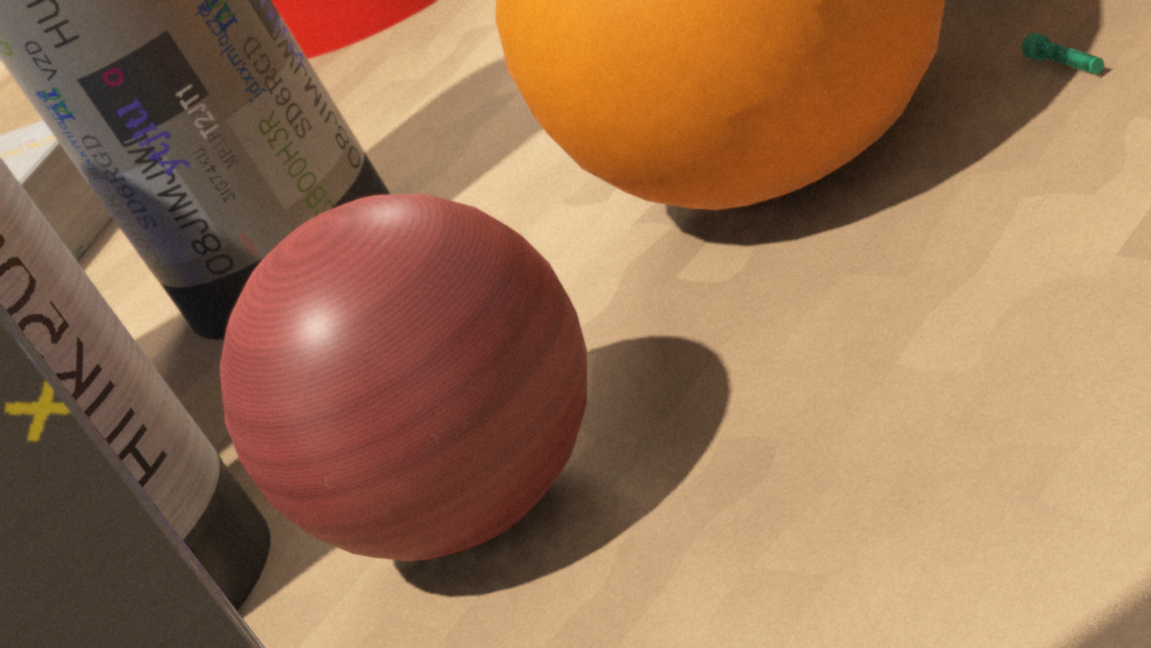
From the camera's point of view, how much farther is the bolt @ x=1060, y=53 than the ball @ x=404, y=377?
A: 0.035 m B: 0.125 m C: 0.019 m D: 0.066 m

D

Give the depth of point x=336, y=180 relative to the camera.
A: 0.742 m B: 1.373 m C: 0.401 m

C

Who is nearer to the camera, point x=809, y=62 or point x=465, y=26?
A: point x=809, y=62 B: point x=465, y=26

A

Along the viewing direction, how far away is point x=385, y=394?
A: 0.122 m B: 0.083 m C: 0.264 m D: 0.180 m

C

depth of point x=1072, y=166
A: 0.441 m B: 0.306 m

B

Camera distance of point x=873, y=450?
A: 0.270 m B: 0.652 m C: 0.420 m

A

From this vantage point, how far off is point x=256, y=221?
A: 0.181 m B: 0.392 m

B

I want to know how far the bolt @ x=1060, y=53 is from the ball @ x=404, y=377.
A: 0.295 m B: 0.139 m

B

